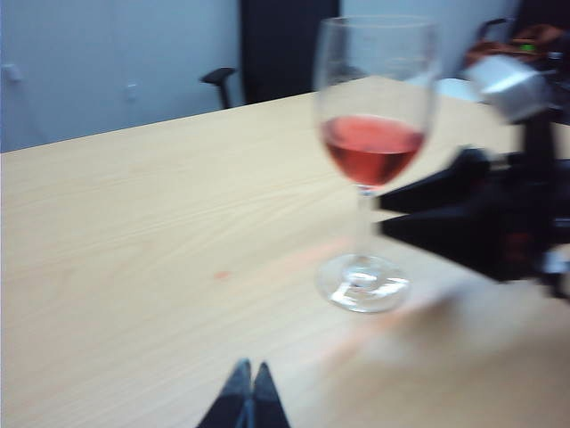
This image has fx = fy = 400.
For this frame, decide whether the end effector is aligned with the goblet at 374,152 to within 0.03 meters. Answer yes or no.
no

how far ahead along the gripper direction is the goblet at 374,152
around 160 millimeters

